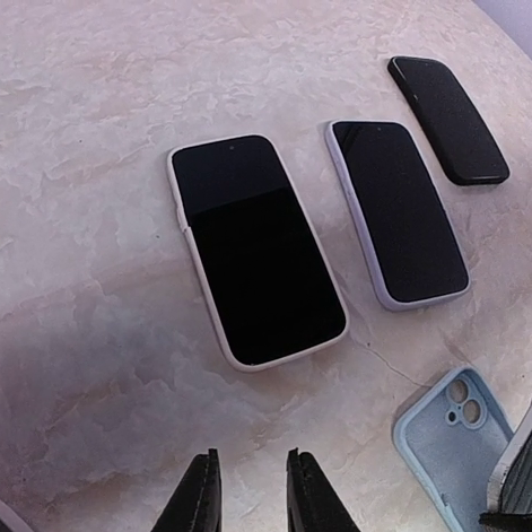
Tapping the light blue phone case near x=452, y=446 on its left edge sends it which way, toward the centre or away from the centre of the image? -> Away from the centre.
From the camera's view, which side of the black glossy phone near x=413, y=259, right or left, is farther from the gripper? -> Right.
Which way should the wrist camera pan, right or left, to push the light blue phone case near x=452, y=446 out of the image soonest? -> Left.
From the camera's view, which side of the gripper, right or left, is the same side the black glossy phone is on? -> Right.
